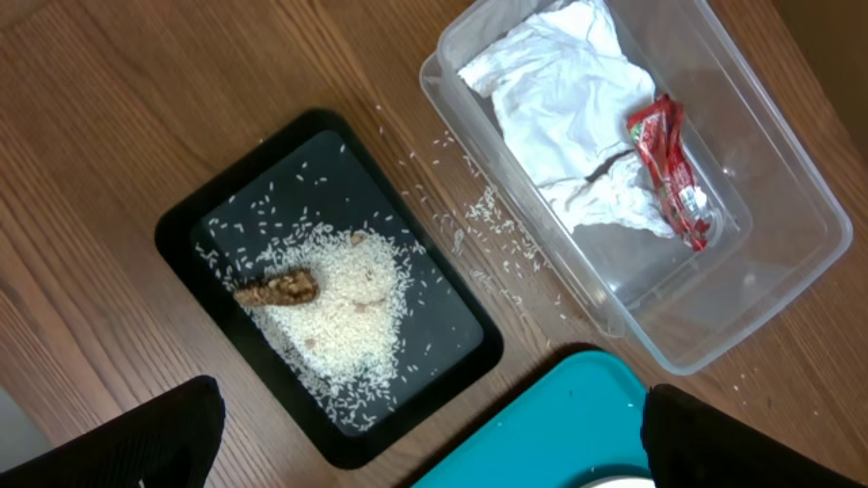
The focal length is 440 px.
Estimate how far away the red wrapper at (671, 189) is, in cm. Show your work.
Real size: about 12.2 cm
Opposite edges: (652, 104), (682, 238)
Apparent size = sqrt((682 - 652)^2 + (238 - 104)^2) = 137 px
Distance = focal length * real size / apparent size = 440 * 12.2 / 137 = 39.2 cm
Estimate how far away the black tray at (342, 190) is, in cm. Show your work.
Real size: about 28.8 cm
Opposite edges: (235, 164), (425, 417)
Apparent size = sqrt((425 - 235)^2 + (417 - 164)^2) = 316 px
Distance = focal length * real size / apparent size = 440 * 28.8 / 316 = 40.1 cm
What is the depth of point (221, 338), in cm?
39.6
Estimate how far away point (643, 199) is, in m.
0.401
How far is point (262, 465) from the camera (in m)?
0.405
